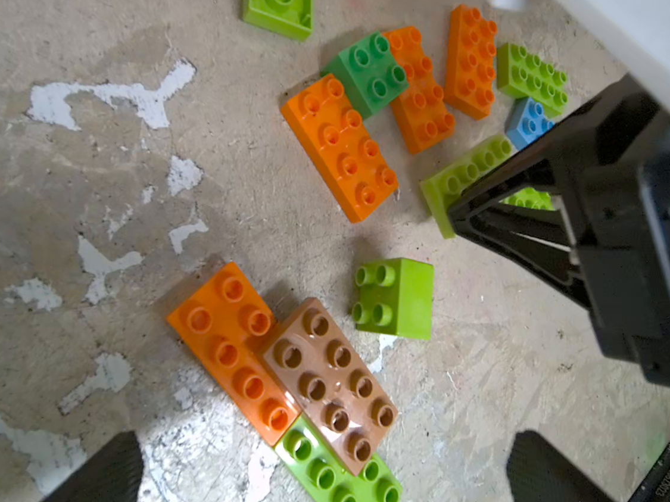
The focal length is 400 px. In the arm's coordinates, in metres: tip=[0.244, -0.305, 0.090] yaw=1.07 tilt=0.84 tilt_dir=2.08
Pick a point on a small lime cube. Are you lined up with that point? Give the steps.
Small lime cube: pixel (396, 299)
Where the gripper would land if it went straight down: (240, 404)
Gap right in the picture ≈ 0.059 m
Gap up in the picture ≈ 0.037 m
Picture right, in the arm's axes = (cos(yaw), sin(yaw)) = (cos(1.07), sin(1.07)) = (0.480, 0.877)
Picture up, in the arm's axes = (-sin(yaw), cos(yaw)) = (-0.877, 0.480)
Move = gap right · picture right + gap up · picture up = 0.059 · (0.480, 0.877) + 0.037 · (-0.877, 0.480) = (-0.004, 0.070) m
New position = tip + move = (0.244, -0.305) + (-0.004, 0.070) = (0.240, -0.235) m
Distance to move = √((-0.004)² + 0.070²) = 0.070 m
Lined up (within 0.02 m)? 0.070 ≥ 0.02, so no
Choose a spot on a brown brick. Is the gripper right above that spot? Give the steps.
Brown brick: pixel (330, 386)
Where the gripper would land if it went straight down: (240, 404)
Gap right in the picture ≈ 0.035 m
Gap up in the picture ≈ 0.005 m
Picture right, in the arm's axes = (cos(yaw), sin(yaw)) = (cos(1.07), sin(1.07)) = (0.480, 0.877)
Picture up, in the arm's axes = (-sin(yaw), cos(yaw)) = (-0.877, 0.480)
Move = gap right · picture right + gap up · picture up = 0.035 · (0.480, 0.877) + 0.005 · (-0.877, 0.480) = (0.012, 0.033) m
New position = tip + move = (0.244, -0.305) + (0.012, 0.033) = (0.256, -0.272) m
Distance to move = √(0.012² + 0.033²) = 0.035 m
Lined up (within 0.02 m)? 0.035 ≥ 0.02, so no
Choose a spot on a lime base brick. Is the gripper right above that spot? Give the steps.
Lime base brick: pixel (348, 496)
Where the gripper would land if it went straight down: (240, 404)
Gap right in the picture ≈ 0.047 m
Gap up in the picture ≈ -0.038 m
Picture right, in the arm's axes = (cos(yaw), sin(yaw)) = (cos(1.07), sin(1.07)) = (0.480, 0.877)
Picture up, in the arm's axes = (-sin(yaw), cos(yaw)) = (-0.877, 0.480)
Move = gap right · picture right + gap up · picture up = 0.047 · (0.480, 0.877) + (-0.038) · (-0.877, 0.480) = (0.056, 0.023) m
New position = tip + move = (0.244, -0.305) + (0.056, 0.023) = (0.300, -0.282) m
Distance to move = √(0.056² + 0.023²) = 0.061 m
Lined up (within 0.02 m)? 0.061 ≥ 0.02, so no
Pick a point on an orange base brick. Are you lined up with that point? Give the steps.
Orange base brick: pixel (224, 338)
Where the gripper would land if it went straight down: (240, 404)
Gap right in the picture ≈ -0.008 m
Gap up in the picture ≈ 0.023 m
Picture right, in the arm's axes = (cos(yaw), sin(yaw)) = (cos(1.07), sin(1.07)) = (0.480, 0.877)
Picture up, in the arm's axes = (-sin(yaw), cos(yaw)) = (-0.877, 0.480)
Move = gap right · picture right + gap up · picture up = -0.008 · (0.480, 0.877) + 0.023 · (-0.877, 0.480) = (-0.024, 0.004) m
New position = tip + move = (0.244, -0.305) + (-0.024, 0.004) = (0.220, -0.301) m
Distance to move = √((-0.024)² + 0.004²) = 0.024 m
Lined up (within 0.02 m)? 0.024 ≥ 0.02, so no
